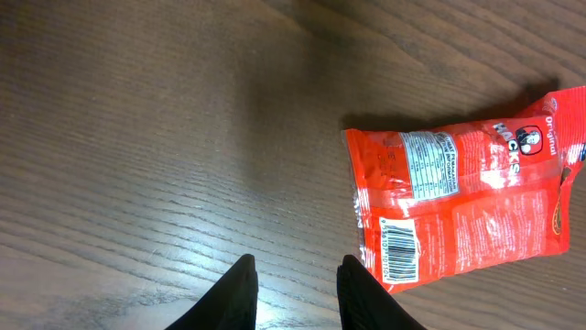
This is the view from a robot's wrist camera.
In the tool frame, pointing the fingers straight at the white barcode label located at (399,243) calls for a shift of 3 inches right and 2 inches down.
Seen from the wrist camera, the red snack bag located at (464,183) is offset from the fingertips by 4 inches right.
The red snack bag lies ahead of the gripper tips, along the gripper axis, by 3 inches.
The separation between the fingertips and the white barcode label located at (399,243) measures 4 inches.
